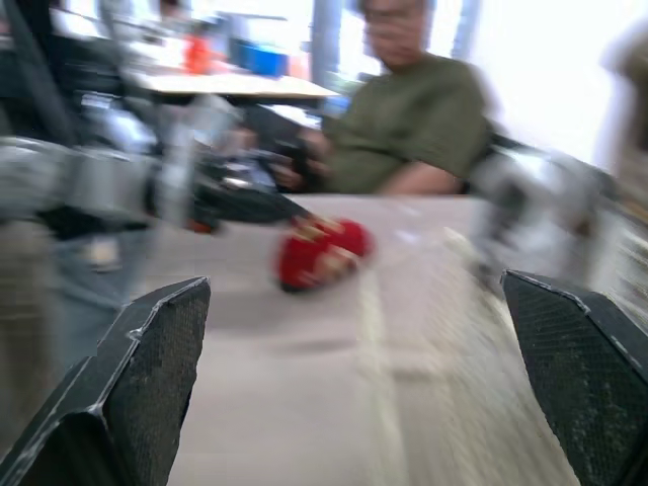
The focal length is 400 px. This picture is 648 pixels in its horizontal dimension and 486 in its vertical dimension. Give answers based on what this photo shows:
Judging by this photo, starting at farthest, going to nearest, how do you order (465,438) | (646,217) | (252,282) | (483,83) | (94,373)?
1. (483,83)
2. (252,282)
3. (465,438)
4. (646,217)
5. (94,373)

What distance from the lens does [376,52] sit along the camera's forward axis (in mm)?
905

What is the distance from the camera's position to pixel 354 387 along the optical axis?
32.0 cm

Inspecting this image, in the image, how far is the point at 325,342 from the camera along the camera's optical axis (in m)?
0.36

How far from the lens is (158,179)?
1.150ft

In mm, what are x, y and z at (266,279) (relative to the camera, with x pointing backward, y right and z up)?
(-448, -63, -41)

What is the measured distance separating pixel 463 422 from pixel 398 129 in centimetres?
71.1

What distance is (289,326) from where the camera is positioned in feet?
1.25

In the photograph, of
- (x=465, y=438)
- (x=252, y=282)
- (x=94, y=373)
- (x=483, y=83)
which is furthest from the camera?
(x=483, y=83)

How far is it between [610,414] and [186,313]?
3.21 inches

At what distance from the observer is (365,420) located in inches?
11.49

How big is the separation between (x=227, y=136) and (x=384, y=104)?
2.061 feet

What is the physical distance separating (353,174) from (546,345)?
2.888 ft

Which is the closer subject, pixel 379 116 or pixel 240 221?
pixel 240 221

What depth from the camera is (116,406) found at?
0.06 meters

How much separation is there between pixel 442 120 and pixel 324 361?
66.8 cm

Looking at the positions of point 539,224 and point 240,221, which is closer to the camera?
point 539,224

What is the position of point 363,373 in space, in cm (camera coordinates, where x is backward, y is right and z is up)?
(-33.3, 3.5, -10.9)

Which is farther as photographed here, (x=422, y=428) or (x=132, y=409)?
(x=422, y=428)

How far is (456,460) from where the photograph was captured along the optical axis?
26.5 cm

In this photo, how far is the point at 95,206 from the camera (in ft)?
1.13

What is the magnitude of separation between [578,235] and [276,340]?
0.839 ft

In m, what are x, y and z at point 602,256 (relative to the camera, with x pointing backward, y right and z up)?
(-0.196, 0.140, -0.006)
